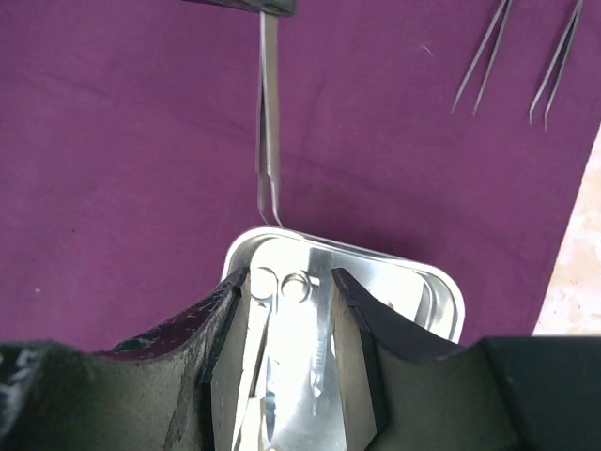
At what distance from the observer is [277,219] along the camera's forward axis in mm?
286

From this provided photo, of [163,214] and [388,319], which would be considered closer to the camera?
[388,319]

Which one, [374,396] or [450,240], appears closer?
[374,396]

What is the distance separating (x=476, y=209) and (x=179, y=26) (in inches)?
10.91

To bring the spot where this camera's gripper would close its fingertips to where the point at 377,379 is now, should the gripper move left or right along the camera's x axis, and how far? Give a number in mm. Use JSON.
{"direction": "right", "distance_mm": 18}

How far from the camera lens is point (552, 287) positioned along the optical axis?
273mm

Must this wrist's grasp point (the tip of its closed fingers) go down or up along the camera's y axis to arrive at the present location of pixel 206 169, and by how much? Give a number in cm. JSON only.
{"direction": "up", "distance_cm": 6.7}

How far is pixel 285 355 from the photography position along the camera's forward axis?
284 mm

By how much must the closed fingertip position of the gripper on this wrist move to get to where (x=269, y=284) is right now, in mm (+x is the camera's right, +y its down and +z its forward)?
(-21, 23, 138)

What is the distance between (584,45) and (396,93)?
142 mm

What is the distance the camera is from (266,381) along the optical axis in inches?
11.15

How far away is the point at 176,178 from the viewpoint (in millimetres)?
296

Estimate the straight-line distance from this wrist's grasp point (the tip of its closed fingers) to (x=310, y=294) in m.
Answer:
0.139

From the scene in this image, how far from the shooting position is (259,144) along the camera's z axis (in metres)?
0.290

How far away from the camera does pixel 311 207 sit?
11.25 inches

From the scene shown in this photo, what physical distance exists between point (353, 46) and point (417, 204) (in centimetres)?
13.3

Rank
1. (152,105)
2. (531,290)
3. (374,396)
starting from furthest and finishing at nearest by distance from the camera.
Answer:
1. (152,105)
2. (531,290)
3. (374,396)

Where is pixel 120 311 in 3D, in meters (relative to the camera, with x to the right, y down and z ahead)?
(-0.146, 0.067, 0.297)

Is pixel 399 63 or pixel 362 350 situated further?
pixel 399 63

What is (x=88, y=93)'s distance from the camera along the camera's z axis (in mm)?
304

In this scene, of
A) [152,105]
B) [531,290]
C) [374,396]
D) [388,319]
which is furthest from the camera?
[152,105]

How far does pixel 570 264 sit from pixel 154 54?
36.5 centimetres

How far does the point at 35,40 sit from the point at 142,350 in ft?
1.168

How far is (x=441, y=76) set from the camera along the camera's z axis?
28.0 centimetres

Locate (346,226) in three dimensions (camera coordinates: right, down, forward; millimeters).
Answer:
(36, -1, 283)

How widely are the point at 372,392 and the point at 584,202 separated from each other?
0.287 metres

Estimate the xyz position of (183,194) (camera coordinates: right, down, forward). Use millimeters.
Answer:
(-94, -28, 295)
